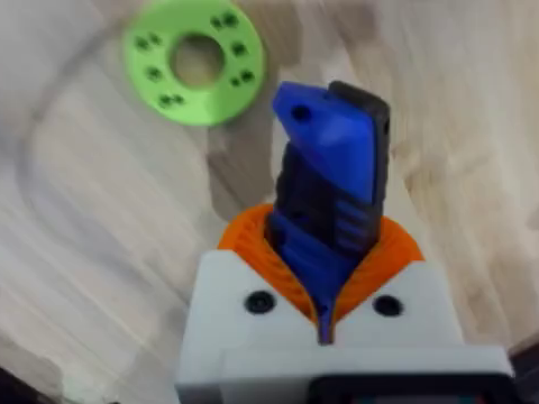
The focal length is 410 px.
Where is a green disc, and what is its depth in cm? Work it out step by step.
Location: (172, 20)
Opposite edges: (125, 62), (263, 62)
Span in pixels = 263 - 125 = 138 px
True span ≈ 8.8 cm
Distance = focal length × true span / span in pixels = 410 × 8.8 / 138 = 26.1 cm
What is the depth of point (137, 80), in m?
0.27
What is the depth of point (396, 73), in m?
0.33
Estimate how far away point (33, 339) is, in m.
0.35
